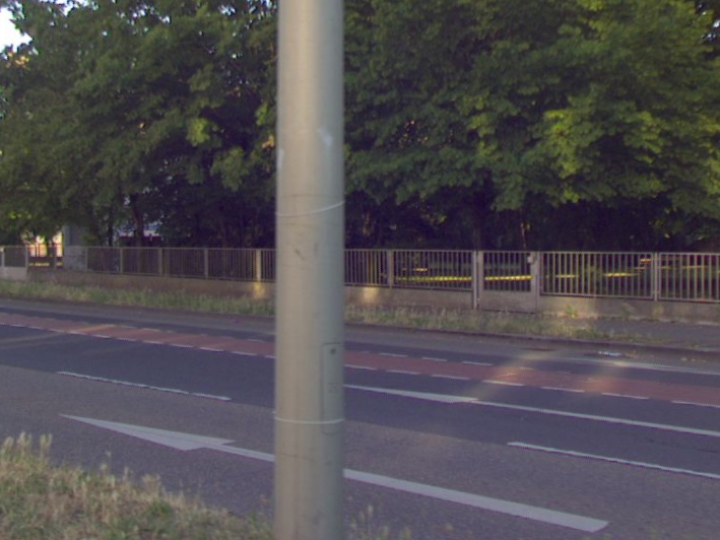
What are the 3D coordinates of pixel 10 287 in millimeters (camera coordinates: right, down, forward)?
(-11299, 565, 32166)

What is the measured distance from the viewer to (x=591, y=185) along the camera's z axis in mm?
21155

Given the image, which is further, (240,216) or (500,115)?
(240,216)

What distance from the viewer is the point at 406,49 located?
19.7 metres

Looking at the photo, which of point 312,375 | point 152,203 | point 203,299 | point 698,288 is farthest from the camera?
point 152,203

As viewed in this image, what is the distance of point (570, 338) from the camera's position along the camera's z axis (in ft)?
52.3

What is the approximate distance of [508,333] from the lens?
16769mm

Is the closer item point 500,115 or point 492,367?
point 492,367

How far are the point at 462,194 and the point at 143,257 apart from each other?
619 inches

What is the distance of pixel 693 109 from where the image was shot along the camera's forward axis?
20121mm

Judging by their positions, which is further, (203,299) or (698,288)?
(203,299)

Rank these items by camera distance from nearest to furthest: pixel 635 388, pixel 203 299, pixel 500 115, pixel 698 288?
pixel 635 388, pixel 698 288, pixel 500 115, pixel 203 299

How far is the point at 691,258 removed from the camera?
1790 centimetres

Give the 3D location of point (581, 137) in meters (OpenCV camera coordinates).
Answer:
(3.95, -2.32, 18.34)

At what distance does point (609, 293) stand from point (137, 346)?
18.3 metres

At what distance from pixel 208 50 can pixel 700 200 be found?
37.4 feet

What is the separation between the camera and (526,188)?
19616 millimetres

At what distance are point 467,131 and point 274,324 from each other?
5.27 meters

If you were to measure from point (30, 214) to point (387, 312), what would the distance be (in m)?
20.1

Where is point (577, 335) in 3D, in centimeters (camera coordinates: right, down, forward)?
(336, 98, 1608)

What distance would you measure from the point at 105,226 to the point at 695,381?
24838 millimetres

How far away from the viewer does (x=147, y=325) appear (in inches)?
783

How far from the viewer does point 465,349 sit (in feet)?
51.4
